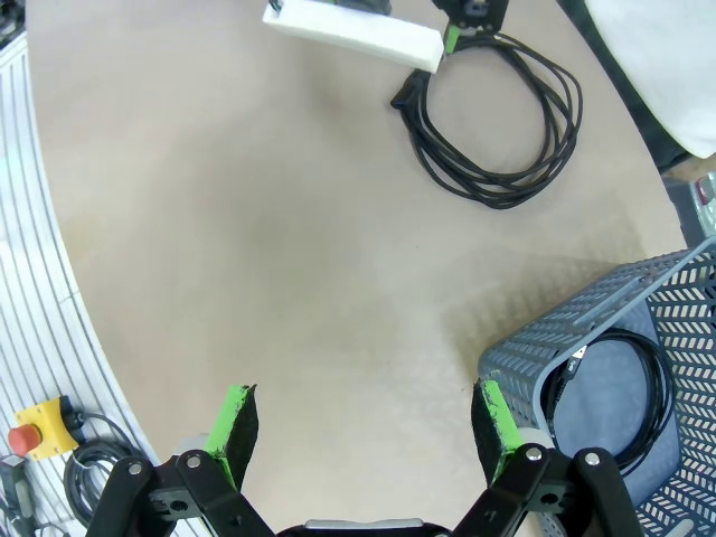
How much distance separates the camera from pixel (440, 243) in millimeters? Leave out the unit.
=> 338
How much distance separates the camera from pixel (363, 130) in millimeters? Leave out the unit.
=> 337
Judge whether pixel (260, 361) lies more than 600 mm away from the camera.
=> Nope
